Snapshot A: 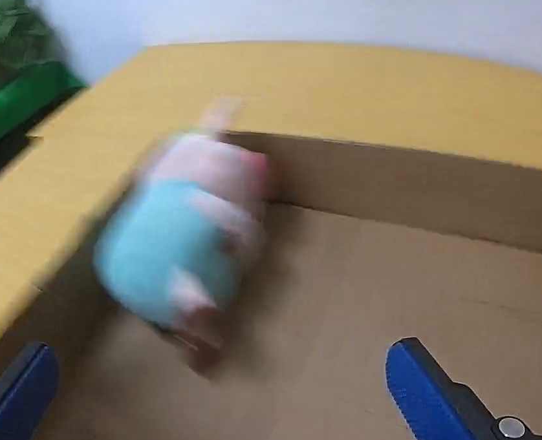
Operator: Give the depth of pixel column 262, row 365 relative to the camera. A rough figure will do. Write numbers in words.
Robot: Twenty-six centimetres.
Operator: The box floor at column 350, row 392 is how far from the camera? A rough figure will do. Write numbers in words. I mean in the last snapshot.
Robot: Twenty-four centimetres.
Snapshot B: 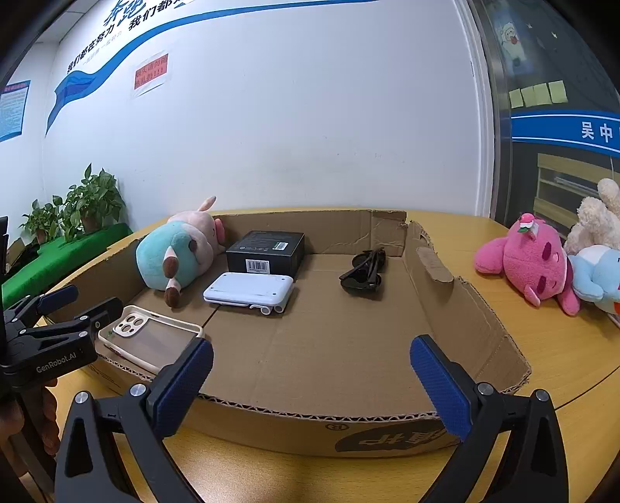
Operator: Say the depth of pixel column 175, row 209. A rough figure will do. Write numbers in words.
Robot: Ninety-three centimetres.
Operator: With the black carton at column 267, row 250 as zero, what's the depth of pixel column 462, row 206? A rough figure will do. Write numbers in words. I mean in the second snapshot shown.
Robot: Forty-one centimetres.
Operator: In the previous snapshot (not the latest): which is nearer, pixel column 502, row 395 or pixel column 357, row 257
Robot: Pixel column 502, row 395.
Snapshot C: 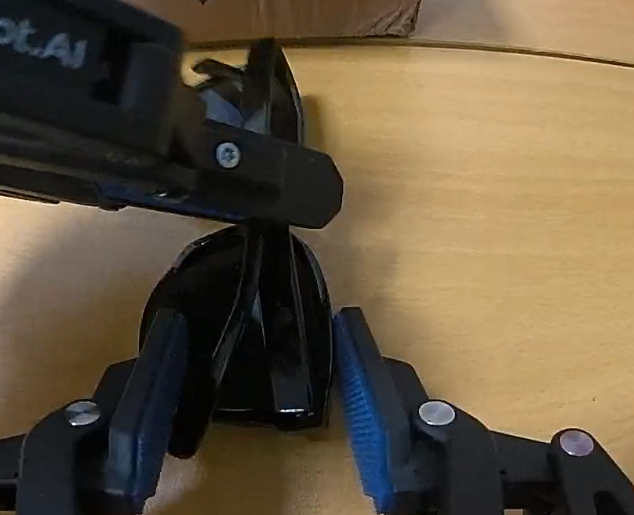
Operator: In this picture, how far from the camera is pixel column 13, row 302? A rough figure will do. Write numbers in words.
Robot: Fifteen centimetres.
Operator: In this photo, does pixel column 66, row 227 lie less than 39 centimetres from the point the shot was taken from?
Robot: Yes.
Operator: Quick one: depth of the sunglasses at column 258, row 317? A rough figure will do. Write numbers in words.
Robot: Thirteen centimetres.
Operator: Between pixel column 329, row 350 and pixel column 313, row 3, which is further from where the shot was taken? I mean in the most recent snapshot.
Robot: Pixel column 313, row 3.
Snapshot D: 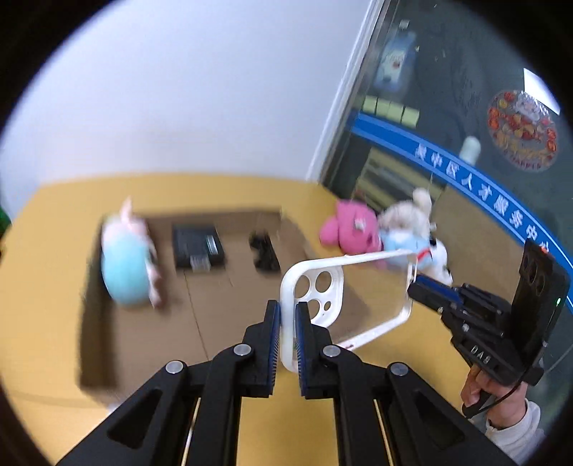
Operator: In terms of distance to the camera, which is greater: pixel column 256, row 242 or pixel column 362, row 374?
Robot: Pixel column 256, row 242.
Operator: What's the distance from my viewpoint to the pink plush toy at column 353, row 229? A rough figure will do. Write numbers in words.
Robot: Fifty-nine centimetres.
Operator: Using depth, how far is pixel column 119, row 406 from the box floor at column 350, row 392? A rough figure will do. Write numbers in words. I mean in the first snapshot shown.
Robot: Sixteen centimetres.
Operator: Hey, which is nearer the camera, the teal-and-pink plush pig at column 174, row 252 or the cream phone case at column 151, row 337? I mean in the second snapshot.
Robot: The cream phone case.
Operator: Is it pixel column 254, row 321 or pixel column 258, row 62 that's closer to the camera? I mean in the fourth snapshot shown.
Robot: Pixel column 254, row 321.
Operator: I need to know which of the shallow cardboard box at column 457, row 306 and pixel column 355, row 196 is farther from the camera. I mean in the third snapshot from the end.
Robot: Pixel column 355, row 196.
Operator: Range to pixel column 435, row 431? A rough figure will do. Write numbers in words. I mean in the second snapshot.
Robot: Ten centimetres.
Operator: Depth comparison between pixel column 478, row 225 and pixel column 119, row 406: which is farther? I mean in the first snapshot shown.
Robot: Pixel column 478, row 225.
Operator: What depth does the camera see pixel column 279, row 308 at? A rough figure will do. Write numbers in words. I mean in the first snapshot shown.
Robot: Twenty-nine centimetres.
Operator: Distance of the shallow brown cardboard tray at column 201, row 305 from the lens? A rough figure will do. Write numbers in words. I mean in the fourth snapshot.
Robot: Thirty-five centimetres.
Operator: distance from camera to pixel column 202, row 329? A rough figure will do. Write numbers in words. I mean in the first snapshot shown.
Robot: Twenty-eight centimetres.
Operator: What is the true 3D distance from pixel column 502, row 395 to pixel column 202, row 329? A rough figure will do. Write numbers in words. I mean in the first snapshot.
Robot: Twenty-two centimetres.
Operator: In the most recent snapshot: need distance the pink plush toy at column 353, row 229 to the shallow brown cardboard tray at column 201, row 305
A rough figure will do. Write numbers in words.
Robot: Forty-three centimetres.
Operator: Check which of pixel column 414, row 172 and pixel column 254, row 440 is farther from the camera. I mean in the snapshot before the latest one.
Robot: Pixel column 414, row 172.
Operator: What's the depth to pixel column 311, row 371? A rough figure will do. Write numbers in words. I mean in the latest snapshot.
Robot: Seven centimetres.
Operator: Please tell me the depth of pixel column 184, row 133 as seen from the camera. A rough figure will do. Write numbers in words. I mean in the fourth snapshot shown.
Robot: Sixty-eight centimetres.
